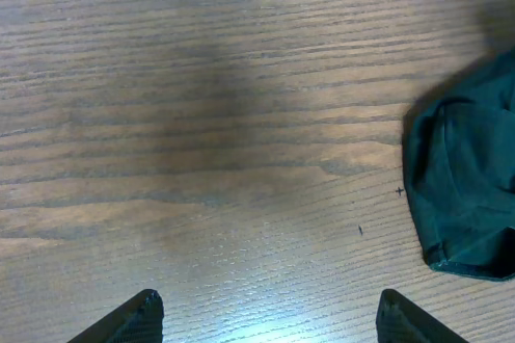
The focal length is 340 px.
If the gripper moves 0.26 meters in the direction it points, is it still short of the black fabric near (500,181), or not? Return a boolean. False
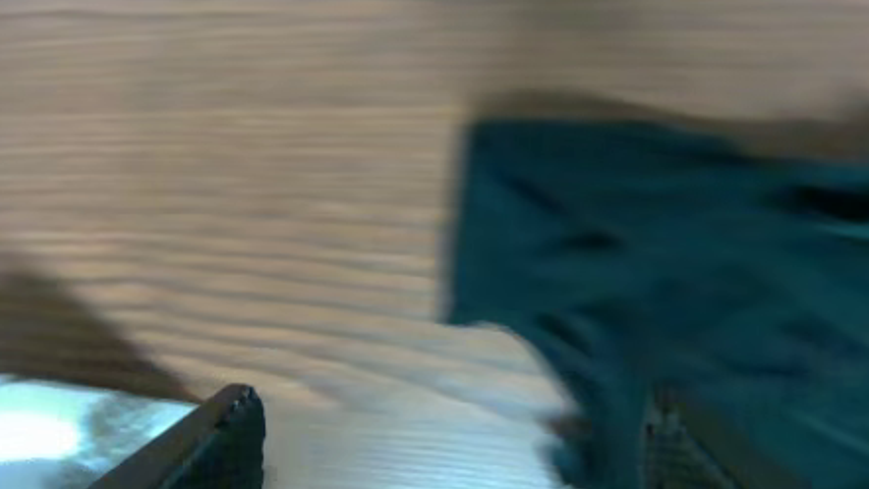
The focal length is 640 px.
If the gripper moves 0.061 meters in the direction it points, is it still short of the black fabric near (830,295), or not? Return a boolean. True
